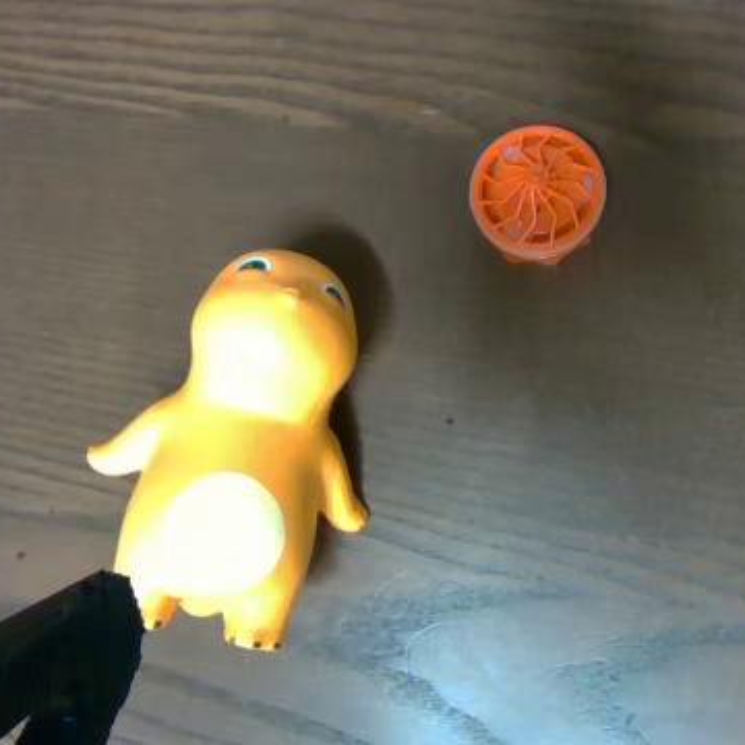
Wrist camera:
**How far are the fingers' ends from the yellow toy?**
15.0 centimetres

